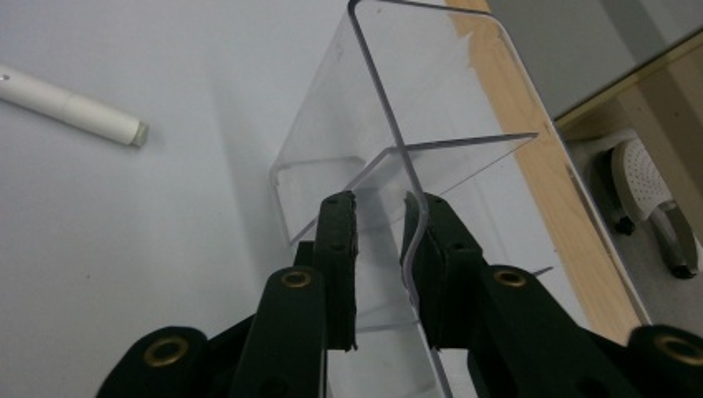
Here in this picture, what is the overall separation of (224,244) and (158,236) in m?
0.026

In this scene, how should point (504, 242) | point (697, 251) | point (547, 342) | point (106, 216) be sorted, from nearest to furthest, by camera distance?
1. point (547, 342)
2. point (106, 216)
3. point (504, 242)
4. point (697, 251)

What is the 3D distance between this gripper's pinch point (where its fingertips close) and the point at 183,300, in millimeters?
88

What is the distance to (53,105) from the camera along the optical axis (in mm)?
138

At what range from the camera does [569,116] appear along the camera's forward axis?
3.959 ft

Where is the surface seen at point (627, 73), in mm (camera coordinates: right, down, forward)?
(810, -366, 1046)

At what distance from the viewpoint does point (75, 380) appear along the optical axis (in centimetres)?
12.0

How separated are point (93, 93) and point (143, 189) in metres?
0.049

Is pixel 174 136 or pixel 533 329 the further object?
pixel 174 136

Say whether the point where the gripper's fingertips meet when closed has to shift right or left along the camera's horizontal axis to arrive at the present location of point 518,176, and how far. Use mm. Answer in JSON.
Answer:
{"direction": "right", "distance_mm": 112}

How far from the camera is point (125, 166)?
0.151 metres

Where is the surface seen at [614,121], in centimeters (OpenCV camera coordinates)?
(104.0, -30.3, 141.2)

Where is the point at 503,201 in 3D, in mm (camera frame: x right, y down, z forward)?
(104, 2, 245)

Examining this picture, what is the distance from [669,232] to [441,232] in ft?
6.546

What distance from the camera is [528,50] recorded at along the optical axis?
1.241m

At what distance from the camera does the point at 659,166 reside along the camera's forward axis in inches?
41.55

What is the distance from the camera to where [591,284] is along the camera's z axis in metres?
0.284

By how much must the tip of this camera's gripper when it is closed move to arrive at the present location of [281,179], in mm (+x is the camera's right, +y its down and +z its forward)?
(-42, -15, 60)

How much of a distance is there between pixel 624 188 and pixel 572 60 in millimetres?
582

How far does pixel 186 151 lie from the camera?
0.165 metres

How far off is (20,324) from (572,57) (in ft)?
4.581

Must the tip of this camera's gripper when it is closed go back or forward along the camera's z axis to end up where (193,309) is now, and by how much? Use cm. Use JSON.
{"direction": "forward", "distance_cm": 3.0}

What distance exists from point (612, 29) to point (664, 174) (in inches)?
17.83

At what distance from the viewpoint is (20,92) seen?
0.443 feet

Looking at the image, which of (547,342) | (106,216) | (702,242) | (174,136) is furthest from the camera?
(702,242)

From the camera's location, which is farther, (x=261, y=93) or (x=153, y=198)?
(x=261, y=93)

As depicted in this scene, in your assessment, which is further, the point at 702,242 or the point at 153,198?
the point at 702,242
